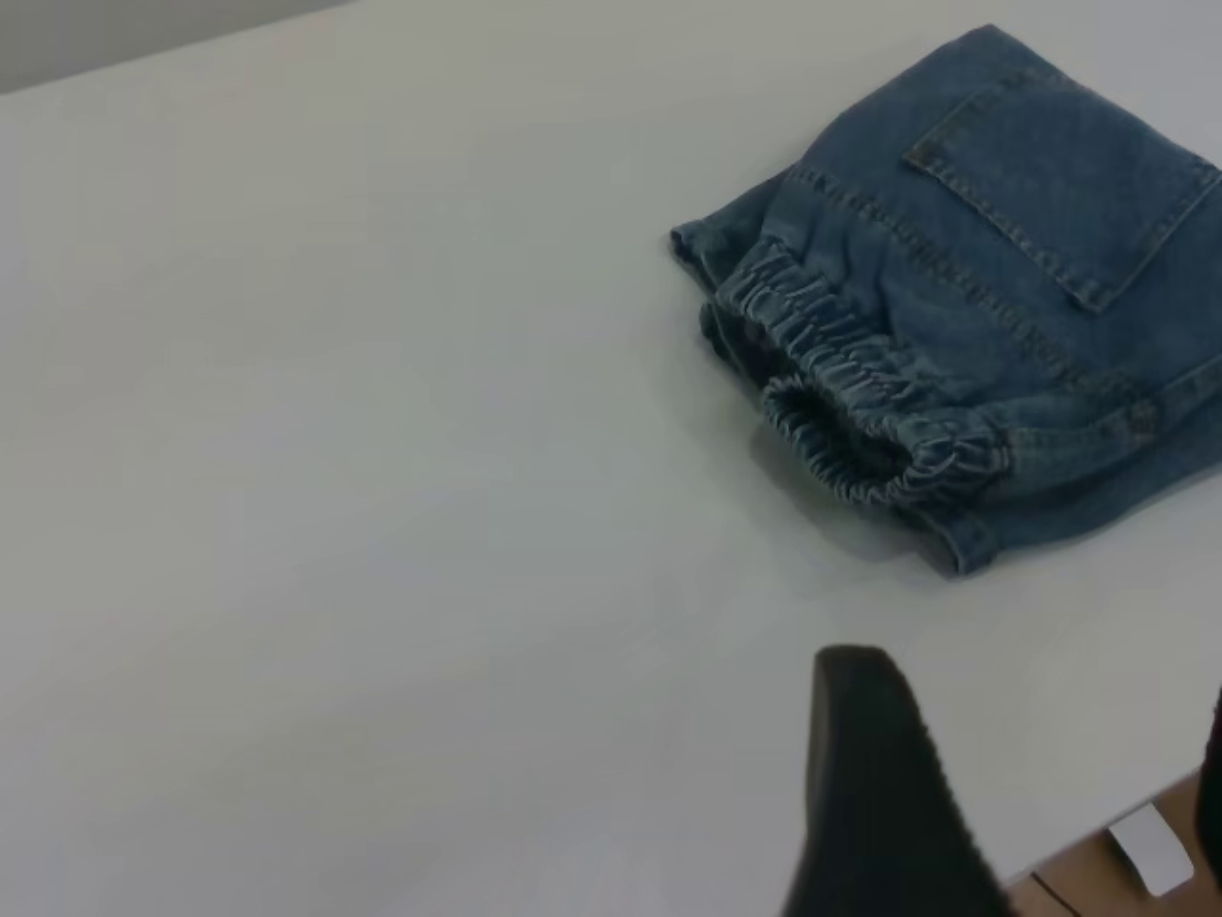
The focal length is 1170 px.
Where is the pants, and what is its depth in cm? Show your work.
Position in the image: (995, 285)
Endpoints: (859, 103), (1135, 507)
Size in pixels = sqrt((1135 - 859)^2 + (507 - 103)^2) = 489 px
True size: about 24.2 cm
Distance from the camera = focal length * true size / size in pixels = 1170 * 24.2 / 489 = 57.9 cm
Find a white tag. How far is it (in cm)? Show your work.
Position in the image: (1152, 851)
Endpoints: (1132, 864), (1177, 834)
Size in pixels = sqrt((1177 - 1132)^2 + (864 - 834)^2) = 54 px
True size: about 5.0 cm
Distance from the camera = focal length * true size / size in pixels = 1170 * 5.0 / 54 = 108.3 cm
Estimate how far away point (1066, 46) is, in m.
0.705
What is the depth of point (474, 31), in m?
0.684
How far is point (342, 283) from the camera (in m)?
0.583
